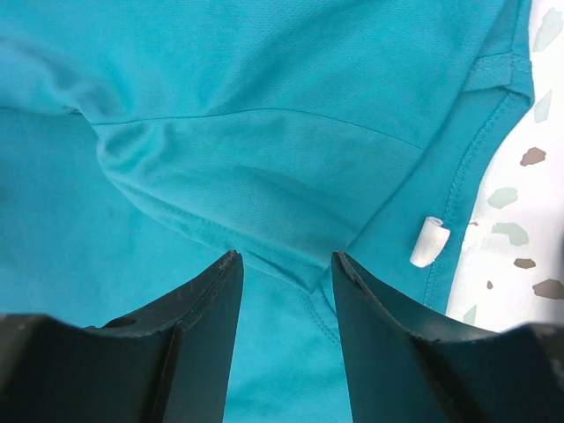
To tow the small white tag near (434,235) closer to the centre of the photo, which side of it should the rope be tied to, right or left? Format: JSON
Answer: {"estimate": "left"}
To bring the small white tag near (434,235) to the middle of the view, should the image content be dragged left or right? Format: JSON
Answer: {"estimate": "left"}
